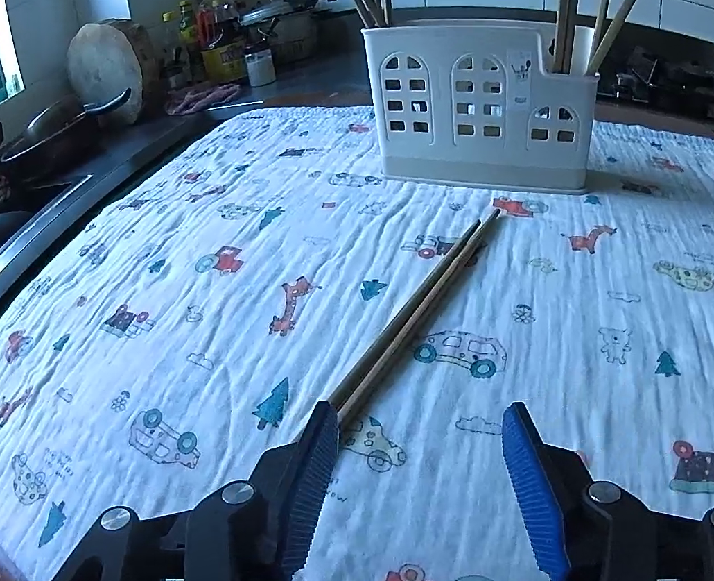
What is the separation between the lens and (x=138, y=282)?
0.334 meters

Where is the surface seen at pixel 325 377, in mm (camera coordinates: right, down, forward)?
(-17, 46, 226)

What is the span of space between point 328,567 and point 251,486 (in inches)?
3.99

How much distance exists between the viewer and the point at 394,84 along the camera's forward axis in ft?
1.096

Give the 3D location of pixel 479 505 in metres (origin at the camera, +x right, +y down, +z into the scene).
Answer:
(0.049, 0.090, 0.157)

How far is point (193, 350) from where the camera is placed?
25.8 cm

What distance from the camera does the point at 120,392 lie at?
23.9 centimetres

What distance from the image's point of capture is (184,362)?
0.827ft

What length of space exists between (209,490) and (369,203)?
0.258 m

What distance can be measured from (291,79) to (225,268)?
773 millimetres

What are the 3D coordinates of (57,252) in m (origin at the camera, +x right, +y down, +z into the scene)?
(-0.511, -0.068, 0.592)

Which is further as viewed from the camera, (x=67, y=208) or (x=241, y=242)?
(x=67, y=208)

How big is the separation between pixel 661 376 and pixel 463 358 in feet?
0.365

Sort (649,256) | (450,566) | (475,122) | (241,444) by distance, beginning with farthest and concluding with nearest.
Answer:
(475,122), (649,256), (241,444), (450,566)

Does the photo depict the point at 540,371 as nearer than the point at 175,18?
Yes

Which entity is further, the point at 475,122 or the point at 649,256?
the point at 475,122

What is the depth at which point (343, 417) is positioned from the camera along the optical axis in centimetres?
19.8

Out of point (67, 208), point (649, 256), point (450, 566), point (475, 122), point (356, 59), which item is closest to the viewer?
point (450, 566)

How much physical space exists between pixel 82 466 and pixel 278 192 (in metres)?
0.302

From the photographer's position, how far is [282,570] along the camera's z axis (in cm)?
6.2

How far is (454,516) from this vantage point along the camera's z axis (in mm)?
155

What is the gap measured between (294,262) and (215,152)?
1.101 ft

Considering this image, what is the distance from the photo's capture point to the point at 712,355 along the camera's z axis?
0.182 meters
